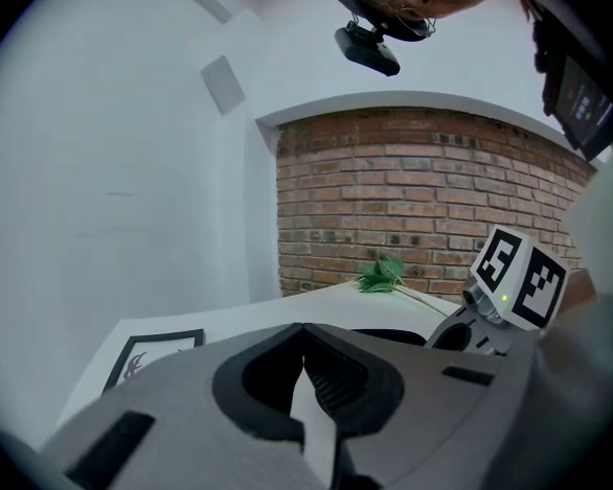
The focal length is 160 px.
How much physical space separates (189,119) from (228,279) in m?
0.66

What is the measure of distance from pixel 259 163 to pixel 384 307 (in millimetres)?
689

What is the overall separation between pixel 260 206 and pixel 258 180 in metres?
0.11

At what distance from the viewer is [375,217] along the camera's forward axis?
0.58 metres

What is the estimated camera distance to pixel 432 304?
0.35 m

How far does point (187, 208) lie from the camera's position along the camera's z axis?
47.1 cm

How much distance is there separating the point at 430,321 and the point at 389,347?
0.34 meters

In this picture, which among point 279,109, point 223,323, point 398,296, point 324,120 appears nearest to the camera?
point 223,323

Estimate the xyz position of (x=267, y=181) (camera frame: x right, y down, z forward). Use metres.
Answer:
(-0.175, -0.288, 0.667)

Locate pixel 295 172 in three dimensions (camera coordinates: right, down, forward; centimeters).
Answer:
(-4.8, -32.8, 67.6)

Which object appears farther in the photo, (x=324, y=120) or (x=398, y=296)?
(x=324, y=120)

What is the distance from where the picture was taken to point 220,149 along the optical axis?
1.827 ft

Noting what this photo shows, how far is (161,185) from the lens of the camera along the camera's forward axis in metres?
0.37

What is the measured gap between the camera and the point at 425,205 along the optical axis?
0.51m

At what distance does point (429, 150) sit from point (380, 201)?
29.1cm

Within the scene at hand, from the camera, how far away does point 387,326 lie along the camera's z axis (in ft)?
0.95

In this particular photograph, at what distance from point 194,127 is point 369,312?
2.765 feet

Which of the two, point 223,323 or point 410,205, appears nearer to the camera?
point 223,323

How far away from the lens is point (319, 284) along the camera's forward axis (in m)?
0.70

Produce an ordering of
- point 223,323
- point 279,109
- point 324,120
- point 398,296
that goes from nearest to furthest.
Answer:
1. point 223,323
2. point 398,296
3. point 279,109
4. point 324,120

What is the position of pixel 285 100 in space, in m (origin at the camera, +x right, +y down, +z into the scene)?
(-0.079, -0.568, 0.488)

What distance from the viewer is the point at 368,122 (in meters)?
0.54
